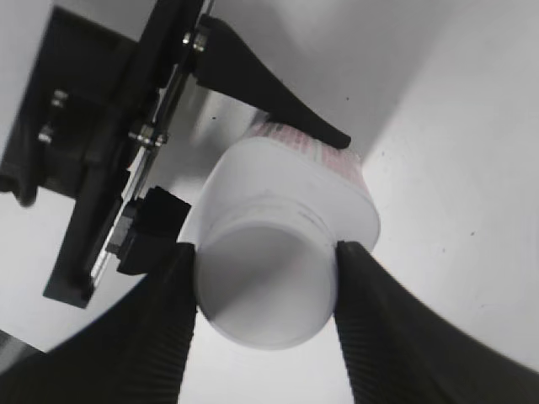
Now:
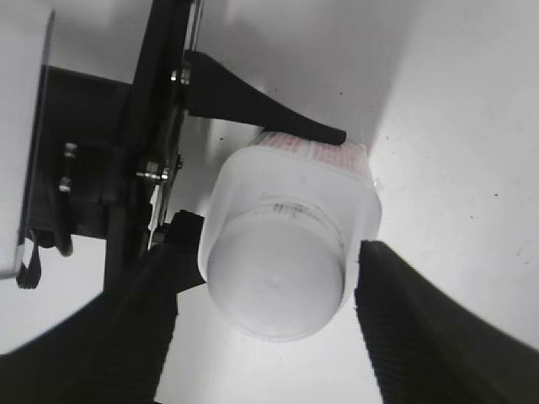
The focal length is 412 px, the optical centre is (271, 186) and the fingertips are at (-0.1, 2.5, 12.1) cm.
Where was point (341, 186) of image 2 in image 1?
[345, 198]
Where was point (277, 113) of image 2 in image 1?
[289, 104]
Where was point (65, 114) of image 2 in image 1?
[60, 57]
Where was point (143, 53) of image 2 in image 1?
[158, 7]
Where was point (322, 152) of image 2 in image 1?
[328, 158]
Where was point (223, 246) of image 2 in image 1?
[216, 241]
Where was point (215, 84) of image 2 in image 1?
[229, 59]
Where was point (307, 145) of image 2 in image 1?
[314, 146]
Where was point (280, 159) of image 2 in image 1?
[291, 159]
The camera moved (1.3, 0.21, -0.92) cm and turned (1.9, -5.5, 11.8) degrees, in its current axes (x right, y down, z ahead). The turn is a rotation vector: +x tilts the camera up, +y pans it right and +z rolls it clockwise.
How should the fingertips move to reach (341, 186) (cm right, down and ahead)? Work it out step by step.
Same point in image 1: (345, 198)
Lens distortion: small
With the camera's turn undone = (345, 198) rotated by (-1.9, 5.5, -11.8) degrees = (389, 192)
Parallax in x = 389 - 341 = 48 px
Pixels from centre = 389 - 271 = 118 px
Depth = (focal length * move right - pixels from centre * move ahead) / parallax = (412 * 1.3 - 118 * (-0.92)) / 48 = (535.6 - (-108.56)) / 48 = 644.16 / 48 = 13.4 cm
Right of the camera = (x - centre x) * depth / focal length = (341 - 271) * 13.4 / 412 = 2.3 cm
Down from the camera = (y - centre y) * depth / focal length = (186 - 186) * 13.4 / 412 = 0.0 cm
From the fingertips = (right, down, depth) - fingertips = (2.3, 0.0, 13.4) - (-0.1, 2.5, 12.1) = (2.4, -2.5, 1.3) cm
If I closed now, would that point be between the fingertips? no
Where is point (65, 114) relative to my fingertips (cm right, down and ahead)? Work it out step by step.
Same point in image 1: (60, 57)
Lens distortion: small
With the camera's turn undone = (60, 57) rotated by (-1.9, 5.5, -11.8) degrees = (90, 117)
Parallax in x = 90 - 65 = 25 px
Pixels from centre = 90 - 271 = -181 px
Depth = (focal length * move right - pixels from centre * move ahead) / parallax = (412 * 1.3 - (-181) * (-0.92)) / 25 = (535.6 - 166.52) / 25 = 369.08 / 25 = 14.8 cm
Right of the camera = (x - centre x) * depth / focal length = (65 - 271) * 14.8 / 412 = -7.4 cm
Down from the camera = (y - centre y) * depth / focal length = (114 - 186) * 14.8 / 412 = -2.6 cm
From the fingertips = (right, down, depth) - fingertips = (-7.4, -2.6, 14.8) - (-0.1, 2.5, 12.1) = (-7.3, -5.1, 2.7) cm
If I closed now, would that point be between the fingertips? no
